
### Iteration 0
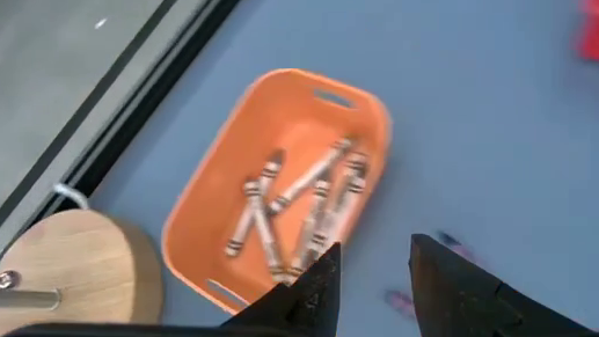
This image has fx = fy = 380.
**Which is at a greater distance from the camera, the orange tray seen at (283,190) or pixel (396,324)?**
orange tray seen at (283,190)

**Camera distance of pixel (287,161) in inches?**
11.9

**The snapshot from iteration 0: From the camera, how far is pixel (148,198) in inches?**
13.2

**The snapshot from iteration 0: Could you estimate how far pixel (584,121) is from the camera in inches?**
9.6


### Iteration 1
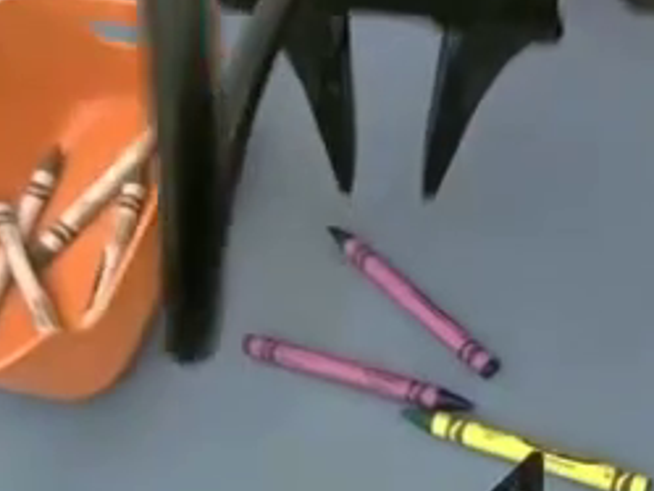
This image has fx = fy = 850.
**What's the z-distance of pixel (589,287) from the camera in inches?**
12.0

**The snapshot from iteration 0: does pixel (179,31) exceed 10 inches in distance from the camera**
yes

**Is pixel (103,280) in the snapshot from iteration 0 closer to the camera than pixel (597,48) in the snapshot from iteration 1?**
yes

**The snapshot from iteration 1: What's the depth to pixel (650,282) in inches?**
11.7

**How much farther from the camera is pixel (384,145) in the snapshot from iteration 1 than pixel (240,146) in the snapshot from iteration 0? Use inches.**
3.5

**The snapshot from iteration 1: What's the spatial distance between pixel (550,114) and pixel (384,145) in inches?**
2.8

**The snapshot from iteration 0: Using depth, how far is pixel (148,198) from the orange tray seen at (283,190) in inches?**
4.9

